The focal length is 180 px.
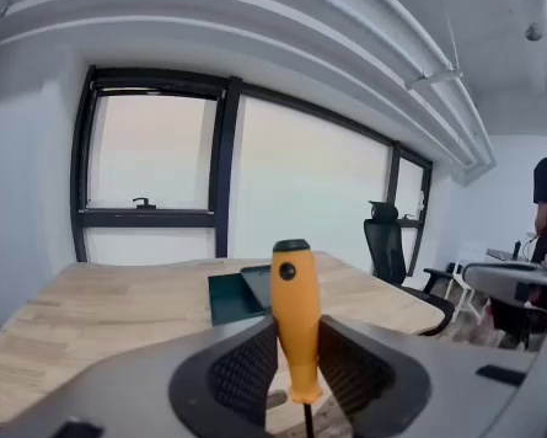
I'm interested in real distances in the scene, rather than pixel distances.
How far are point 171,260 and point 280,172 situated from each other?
0.902m

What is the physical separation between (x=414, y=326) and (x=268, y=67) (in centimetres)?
127.4

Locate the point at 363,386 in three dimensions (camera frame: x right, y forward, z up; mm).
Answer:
(39, 59, -75)

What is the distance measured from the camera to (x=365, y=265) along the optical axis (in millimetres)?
1807

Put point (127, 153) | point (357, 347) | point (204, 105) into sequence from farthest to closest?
point (204, 105) > point (127, 153) > point (357, 347)

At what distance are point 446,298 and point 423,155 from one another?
68.21 inches

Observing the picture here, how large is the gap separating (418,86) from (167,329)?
1.781 metres

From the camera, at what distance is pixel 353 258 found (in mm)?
1704

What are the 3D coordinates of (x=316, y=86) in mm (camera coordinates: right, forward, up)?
(239, 965, 791)

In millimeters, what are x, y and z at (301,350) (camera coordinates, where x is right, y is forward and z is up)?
(16, 97, -79)

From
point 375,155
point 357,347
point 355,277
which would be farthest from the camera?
point 375,155

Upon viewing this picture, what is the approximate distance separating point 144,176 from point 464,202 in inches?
157.92

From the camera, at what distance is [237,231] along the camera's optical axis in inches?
48.12

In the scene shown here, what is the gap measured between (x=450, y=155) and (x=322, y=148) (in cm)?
187.5

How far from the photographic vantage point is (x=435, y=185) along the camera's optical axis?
1.954 metres

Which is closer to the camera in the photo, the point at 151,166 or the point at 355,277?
the point at 355,277

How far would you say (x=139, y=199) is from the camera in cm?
94.4

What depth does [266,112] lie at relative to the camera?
3.784 feet

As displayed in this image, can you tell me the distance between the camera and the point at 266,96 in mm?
1079

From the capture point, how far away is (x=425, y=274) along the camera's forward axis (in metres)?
2.023

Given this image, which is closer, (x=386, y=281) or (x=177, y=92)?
(x=177, y=92)

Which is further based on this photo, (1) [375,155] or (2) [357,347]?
(1) [375,155]

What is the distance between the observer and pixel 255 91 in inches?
41.16
